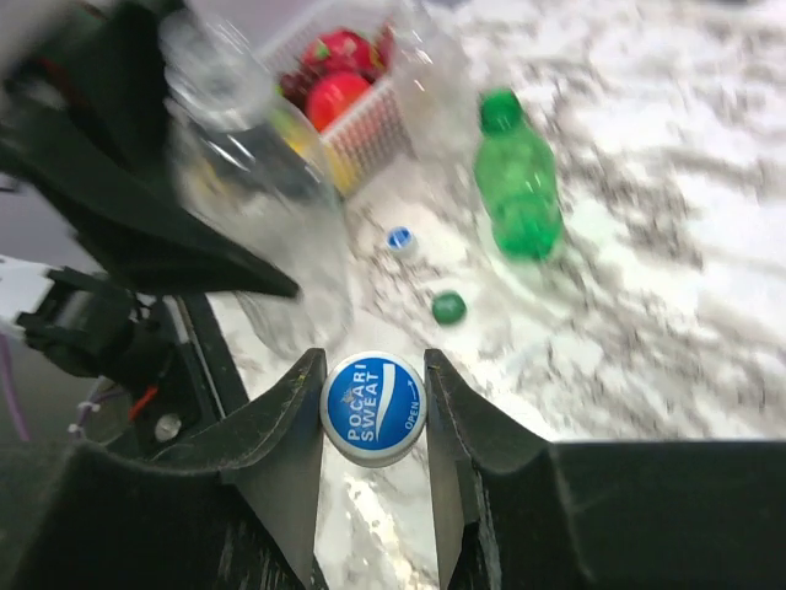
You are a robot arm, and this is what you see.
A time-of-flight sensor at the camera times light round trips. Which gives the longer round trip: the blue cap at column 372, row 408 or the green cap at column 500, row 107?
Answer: the green cap
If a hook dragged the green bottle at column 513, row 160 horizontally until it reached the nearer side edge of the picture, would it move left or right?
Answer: right
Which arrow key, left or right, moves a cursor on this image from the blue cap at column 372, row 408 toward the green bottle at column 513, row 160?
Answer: right
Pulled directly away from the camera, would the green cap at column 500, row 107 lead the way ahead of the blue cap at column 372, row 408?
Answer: yes
